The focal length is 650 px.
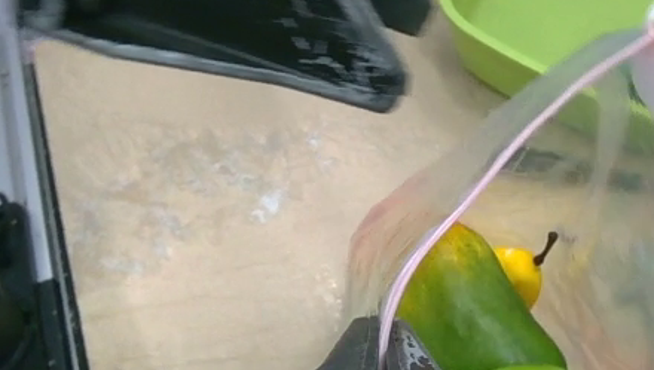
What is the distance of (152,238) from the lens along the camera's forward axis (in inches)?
19.49

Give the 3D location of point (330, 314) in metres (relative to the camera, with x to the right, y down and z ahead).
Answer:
(0.004, 0.090, 0.455)

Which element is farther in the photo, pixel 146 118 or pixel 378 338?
pixel 146 118

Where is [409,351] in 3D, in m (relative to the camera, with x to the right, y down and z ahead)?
(0.015, 0.030, 0.115)

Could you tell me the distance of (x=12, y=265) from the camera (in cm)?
48.6

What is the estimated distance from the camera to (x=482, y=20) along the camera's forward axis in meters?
0.566

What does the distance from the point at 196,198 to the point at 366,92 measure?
0.368 meters

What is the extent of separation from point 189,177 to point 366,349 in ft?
1.377

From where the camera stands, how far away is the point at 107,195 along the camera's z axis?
1.691 ft

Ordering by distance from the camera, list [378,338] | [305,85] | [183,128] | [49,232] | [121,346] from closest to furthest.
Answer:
1. [378,338]
2. [305,85]
3. [121,346]
4. [49,232]
5. [183,128]

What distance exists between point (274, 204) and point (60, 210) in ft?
0.547

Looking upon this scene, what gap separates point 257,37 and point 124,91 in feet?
1.443

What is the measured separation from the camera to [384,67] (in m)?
0.153

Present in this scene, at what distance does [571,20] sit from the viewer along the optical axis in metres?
0.561

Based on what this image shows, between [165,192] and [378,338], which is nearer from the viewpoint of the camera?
[378,338]

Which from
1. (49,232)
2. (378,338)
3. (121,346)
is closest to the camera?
(378,338)

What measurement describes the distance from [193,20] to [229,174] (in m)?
0.365

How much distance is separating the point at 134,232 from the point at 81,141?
0.099m

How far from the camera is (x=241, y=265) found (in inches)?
18.80

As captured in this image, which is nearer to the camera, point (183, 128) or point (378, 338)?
point (378, 338)

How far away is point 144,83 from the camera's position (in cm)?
56.5

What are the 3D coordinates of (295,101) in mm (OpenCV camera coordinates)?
(-26, -70, 544)

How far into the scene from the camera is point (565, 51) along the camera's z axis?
545 millimetres
